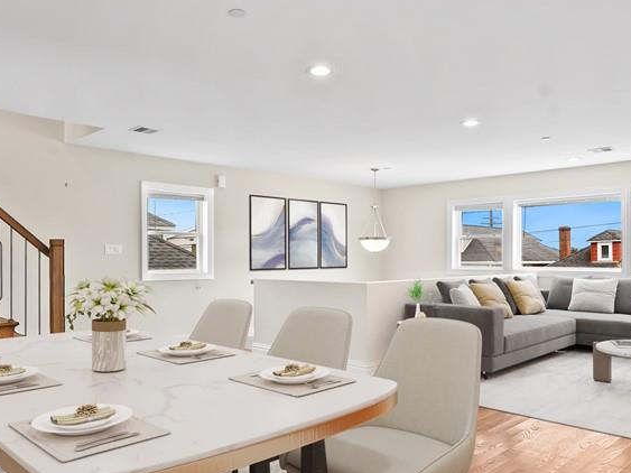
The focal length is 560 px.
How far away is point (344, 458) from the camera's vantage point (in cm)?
182

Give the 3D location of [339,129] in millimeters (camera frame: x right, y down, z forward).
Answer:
(215, -987, 5336)

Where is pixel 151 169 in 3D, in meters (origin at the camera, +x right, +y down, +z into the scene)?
(-1.94, -0.77, 6.67)

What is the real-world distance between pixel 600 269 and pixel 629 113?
3360mm

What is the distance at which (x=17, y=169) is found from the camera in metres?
5.56

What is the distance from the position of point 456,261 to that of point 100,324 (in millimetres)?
7483

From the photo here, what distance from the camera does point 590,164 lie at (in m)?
7.30

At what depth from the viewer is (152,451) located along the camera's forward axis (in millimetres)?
1180

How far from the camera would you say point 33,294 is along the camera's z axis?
18.5 feet

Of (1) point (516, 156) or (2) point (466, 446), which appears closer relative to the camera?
(2) point (466, 446)

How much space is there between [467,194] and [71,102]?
6.02m

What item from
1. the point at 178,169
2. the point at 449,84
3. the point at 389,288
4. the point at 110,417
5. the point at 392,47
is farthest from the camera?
the point at 178,169

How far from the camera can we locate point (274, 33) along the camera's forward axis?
122 inches

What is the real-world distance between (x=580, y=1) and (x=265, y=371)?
7.40 feet

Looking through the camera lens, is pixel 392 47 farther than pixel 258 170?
No

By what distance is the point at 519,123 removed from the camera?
5086 millimetres

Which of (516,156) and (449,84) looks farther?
(516,156)

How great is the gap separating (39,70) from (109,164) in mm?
2699

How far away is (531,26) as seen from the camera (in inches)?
118

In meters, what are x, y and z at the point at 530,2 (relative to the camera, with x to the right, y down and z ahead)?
(1.01, -1.09, 2.74)

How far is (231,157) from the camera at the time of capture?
6.71m

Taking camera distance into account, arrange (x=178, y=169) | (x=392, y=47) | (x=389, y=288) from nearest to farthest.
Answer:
(x=392, y=47)
(x=389, y=288)
(x=178, y=169)

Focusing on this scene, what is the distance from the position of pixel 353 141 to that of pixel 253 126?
1.16 metres
